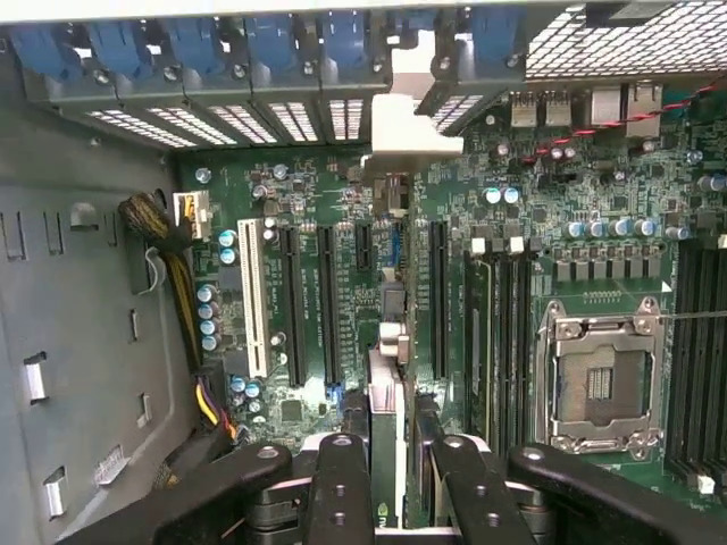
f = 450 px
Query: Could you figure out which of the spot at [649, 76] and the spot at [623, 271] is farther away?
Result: The spot at [623, 271].
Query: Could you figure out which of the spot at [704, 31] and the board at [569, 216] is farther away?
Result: The board at [569, 216].
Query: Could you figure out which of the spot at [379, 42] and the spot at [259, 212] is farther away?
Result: The spot at [259, 212].
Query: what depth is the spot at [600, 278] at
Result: 24.8 centimeters.
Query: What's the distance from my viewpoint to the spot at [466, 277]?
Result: 25.0 centimeters.
